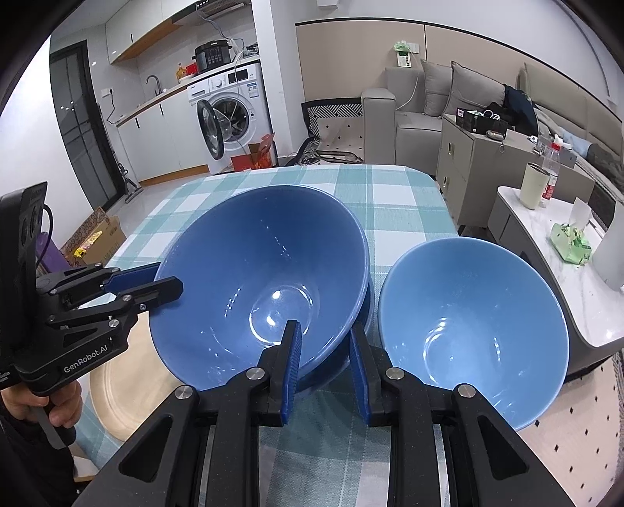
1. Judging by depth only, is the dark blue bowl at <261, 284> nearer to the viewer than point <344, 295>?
no
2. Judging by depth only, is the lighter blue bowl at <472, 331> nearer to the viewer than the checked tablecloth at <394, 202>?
yes
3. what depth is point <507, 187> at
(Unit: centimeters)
59.5 cm
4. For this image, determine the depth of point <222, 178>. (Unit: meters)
0.559 m
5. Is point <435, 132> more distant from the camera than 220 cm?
no
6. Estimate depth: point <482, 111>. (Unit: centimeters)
103.4 cm
